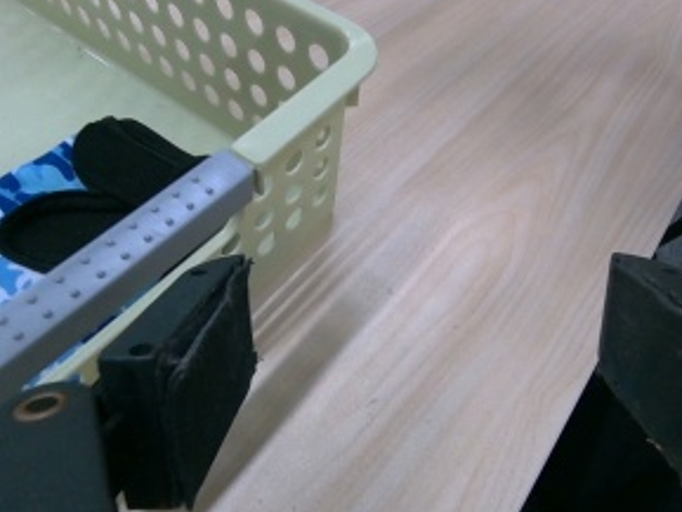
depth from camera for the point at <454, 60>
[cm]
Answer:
29.8
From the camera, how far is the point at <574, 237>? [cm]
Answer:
22.6
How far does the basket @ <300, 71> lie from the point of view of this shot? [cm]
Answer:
18.6
